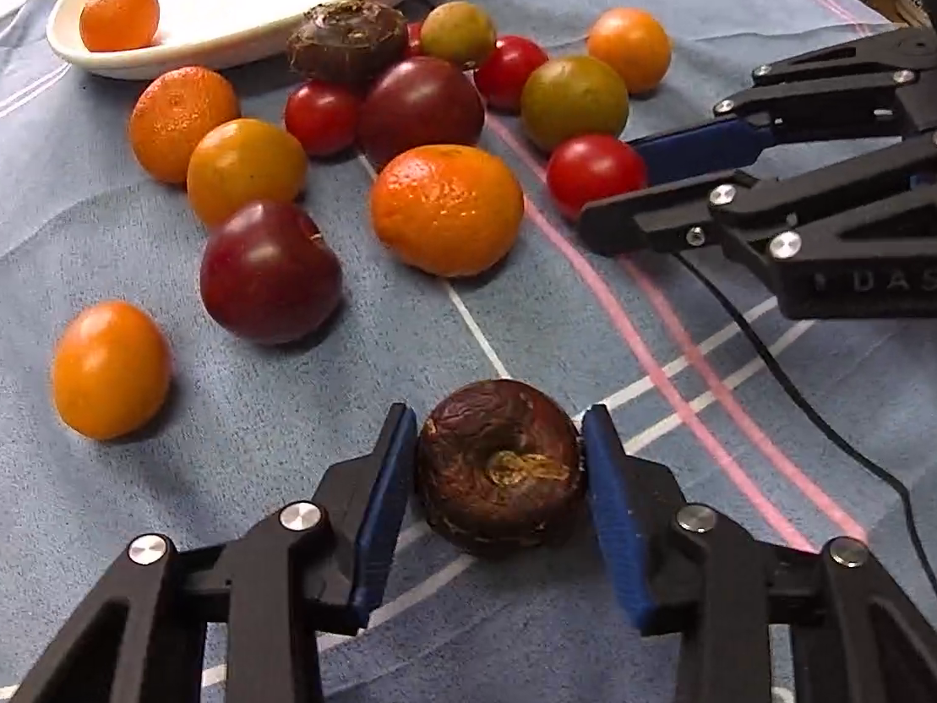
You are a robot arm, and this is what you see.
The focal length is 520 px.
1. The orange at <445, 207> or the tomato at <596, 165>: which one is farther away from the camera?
The tomato
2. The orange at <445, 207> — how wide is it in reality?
4.1cm
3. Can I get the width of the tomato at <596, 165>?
3.0cm
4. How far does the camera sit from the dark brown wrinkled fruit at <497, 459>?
10.9cm
